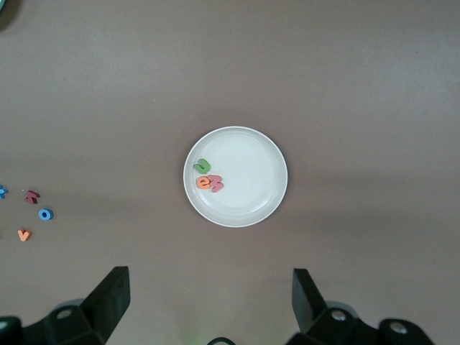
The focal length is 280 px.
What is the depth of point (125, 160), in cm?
55.7
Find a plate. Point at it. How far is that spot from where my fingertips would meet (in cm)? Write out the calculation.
Where the fingertips would meet: pixel (213, 274), depth ≈ 16.4 cm
Plate: pixel (248, 162), depth ≈ 54.1 cm
Ahead = object depth - fingertip depth = 54.1 - 16.4 = 37.7 cm
Right of the fingertips ≈ 4.3 cm
Down from the fingertips ≈ -8.2 cm
Total distance = √(ahead² + right² + down²) = √(37.7² + 4.3² + (-8.2)²) = 38.8 cm
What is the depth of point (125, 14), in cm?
49.6
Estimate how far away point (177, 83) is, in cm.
51.9
